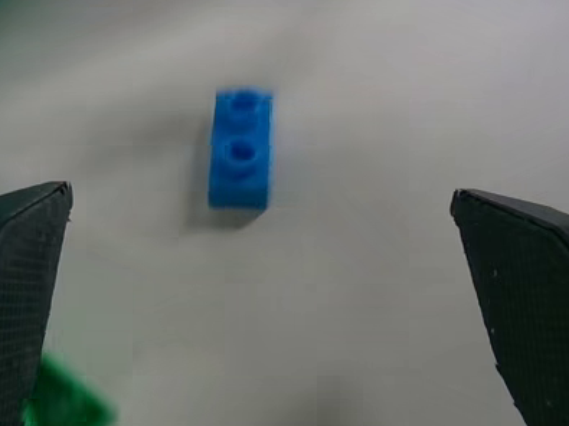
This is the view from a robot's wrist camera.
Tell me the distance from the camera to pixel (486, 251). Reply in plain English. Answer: From where the picture was taken, pixel (486, 251) is about 9.6 centimetres away.
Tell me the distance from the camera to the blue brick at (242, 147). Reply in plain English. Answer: From where the picture was taken, the blue brick at (242, 147) is about 15.6 centimetres away.
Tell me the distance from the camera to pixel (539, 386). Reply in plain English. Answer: From where the picture was taken, pixel (539, 386) is about 8.0 centimetres away.
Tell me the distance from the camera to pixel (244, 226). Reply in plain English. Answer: From where the picture was taken, pixel (244, 226) is about 15.4 centimetres away.
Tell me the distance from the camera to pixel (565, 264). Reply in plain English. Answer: From where the picture was taken, pixel (565, 264) is about 7.5 centimetres away.
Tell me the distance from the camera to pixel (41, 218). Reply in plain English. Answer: From where the picture was taken, pixel (41, 218) is about 8.3 centimetres away.
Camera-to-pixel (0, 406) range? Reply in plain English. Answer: By my estimate, pixel (0, 406) is 6.8 centimetres from the camera.
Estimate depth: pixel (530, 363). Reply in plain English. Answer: The depth of pixel (530, 363) is 8.2 centimetres.
